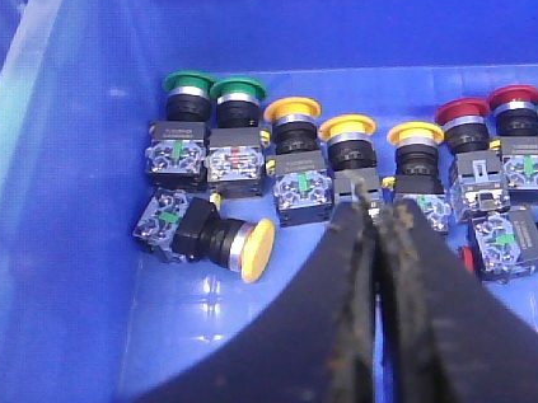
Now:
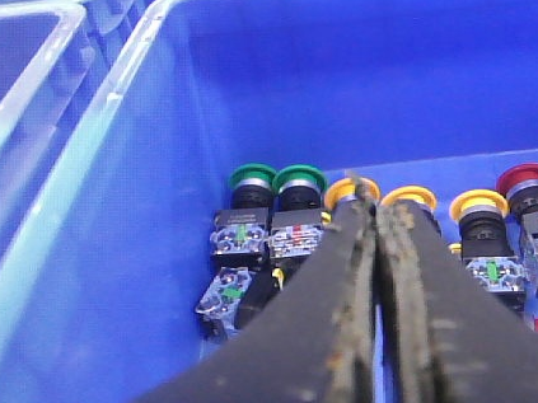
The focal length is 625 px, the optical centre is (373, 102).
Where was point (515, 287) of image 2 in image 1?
[440, 226]
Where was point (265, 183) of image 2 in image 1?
[202, 92]
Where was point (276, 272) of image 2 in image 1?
[214, 197]
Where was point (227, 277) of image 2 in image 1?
[163, 199]
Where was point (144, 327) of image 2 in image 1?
[80, 279]
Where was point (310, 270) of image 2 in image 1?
on the gripper
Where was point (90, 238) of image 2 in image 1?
[19, 228]
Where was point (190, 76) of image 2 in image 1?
out of view
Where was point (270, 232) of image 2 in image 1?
[207, 150]
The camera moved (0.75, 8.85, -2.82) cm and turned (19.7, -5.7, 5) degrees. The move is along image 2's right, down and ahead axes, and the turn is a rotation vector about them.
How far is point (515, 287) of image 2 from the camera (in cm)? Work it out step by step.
Match in image 1: (440, 226)
Lens distortion: small
Corrected for the turn = (440, 226) rotated by (-19.7, 5.7, -5) degrees = (541, 470)
Disparity in y = 470 - 287 = 183 px
Pixels from centre = 470 - 102 = 368 px
Depth = (focal length * move down - pixels from centre * move ahead) / disparity = (625 * 8.85 - 368 * (-2.82)) / 183 = (5531.25 - (-1037.76)) / 183 = 6569.01 / 183 = 35.9 cm
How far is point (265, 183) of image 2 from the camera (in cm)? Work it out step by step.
Match in image 1: (202, 92)
Lens distortion: small
Corrected for the turn = (202, 92) rotated by (-19.7, 5.7, -5) degrees = (269, 325)
Disparity in y = 325 - 183 = 142 px
Pixels from centre = 325 - 102 = 223 px
Depth = (focal length * move down - pixels from centre * move ahead) / disparity = (625 * 8.85 - 223 * (-2.82)) / 142 = (5531.25 - (-628.86)) / 142 = 6160.11 / 142 = 43.4 cm
